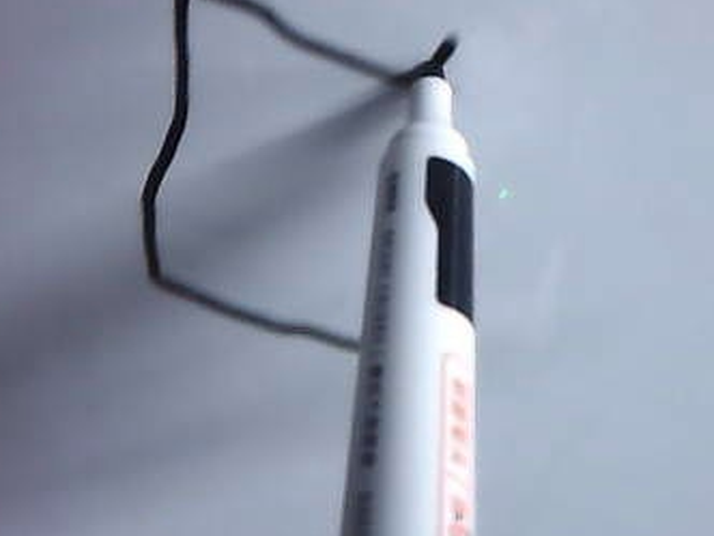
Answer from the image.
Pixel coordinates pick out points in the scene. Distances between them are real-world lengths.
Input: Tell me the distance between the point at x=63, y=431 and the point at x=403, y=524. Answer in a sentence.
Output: The 3D distance between the point at x=63, y=431 and the point at x=403, y=524 comes to 15.2 centimetres.
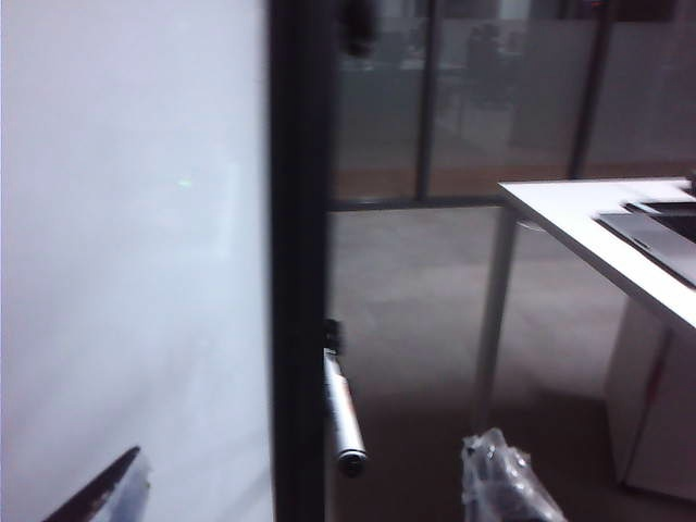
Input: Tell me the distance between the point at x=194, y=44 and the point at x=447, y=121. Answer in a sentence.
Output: The 3D distance between the point at x=194, y=44 and the point at x=447, y=121 comes to 283.7 centimetres.
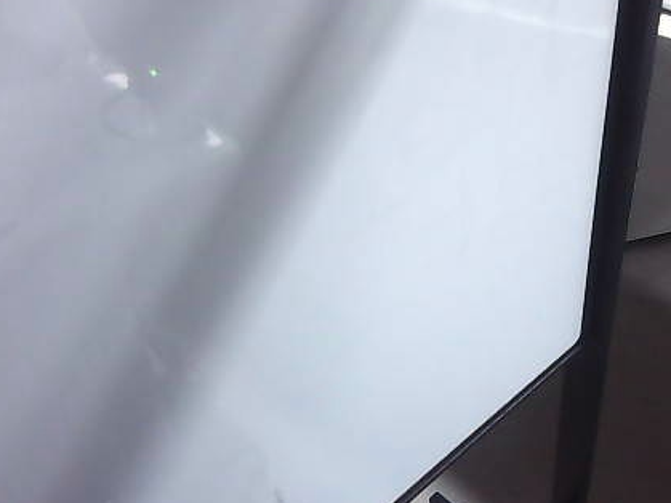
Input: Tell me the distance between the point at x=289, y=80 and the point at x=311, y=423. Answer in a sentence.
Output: The 3D distance between the point at x=289, y=80 and the point at x=311, y=423 comes to 22.6 centimetres.
